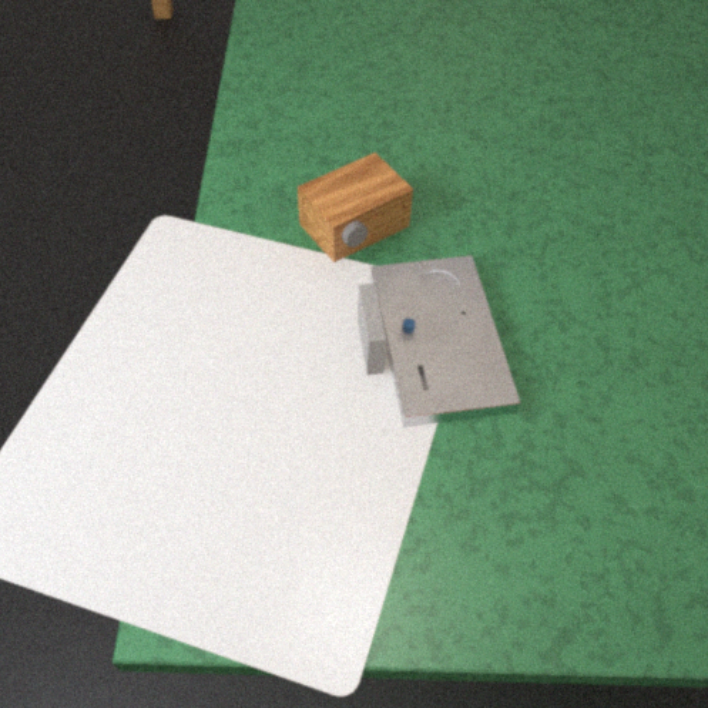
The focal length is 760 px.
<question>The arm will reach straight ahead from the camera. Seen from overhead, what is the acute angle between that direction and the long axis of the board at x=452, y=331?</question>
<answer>10 deg.</answer>
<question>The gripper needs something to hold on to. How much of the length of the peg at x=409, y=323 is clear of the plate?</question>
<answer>8 mm.</answer>
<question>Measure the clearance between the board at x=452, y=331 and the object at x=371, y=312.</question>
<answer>6 mm.</answer>
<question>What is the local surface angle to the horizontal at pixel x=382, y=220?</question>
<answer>90 deg.</answer>
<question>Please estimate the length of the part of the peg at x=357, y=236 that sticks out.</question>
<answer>9 mm.</answer>
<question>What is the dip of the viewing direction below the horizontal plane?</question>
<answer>54 deg.</answer>
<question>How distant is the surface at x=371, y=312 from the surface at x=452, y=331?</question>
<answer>88 mm.</answer>
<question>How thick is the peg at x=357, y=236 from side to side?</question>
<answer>27 mm.</answer>
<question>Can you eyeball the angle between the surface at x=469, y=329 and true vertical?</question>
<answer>90 deg.</answer>
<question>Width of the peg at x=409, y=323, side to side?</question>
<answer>13 mm.</answer>
